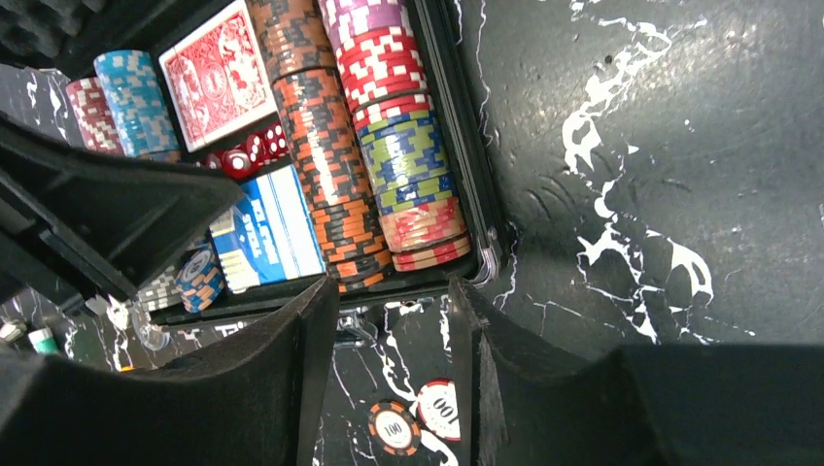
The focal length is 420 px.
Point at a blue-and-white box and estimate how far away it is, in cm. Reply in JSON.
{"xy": [267, 248], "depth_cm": 26.2}
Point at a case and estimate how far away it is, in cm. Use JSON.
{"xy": [119, 28], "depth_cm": 26.5}
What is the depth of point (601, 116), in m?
0.187
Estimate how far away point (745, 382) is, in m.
0.032
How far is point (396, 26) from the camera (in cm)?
18.2
